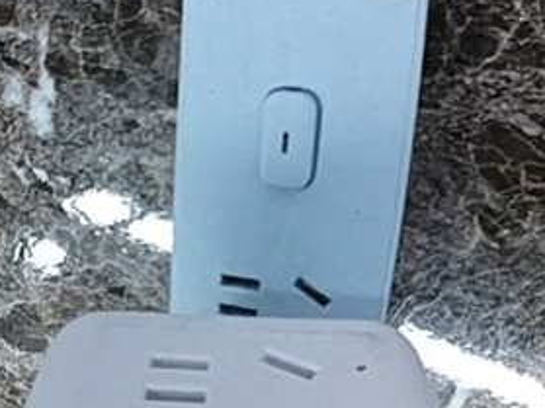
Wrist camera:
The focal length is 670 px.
closest to lens, the surface at (499,10) or the surface at (14,166): surface at (499,10)
the surface at (84,319) / the surface at (536,96) distance (inches): 4
depth margin the surface at (422,133) over the surface at (348,373) (inches): 2
camera range to the surface at (536,96) (inches): 5
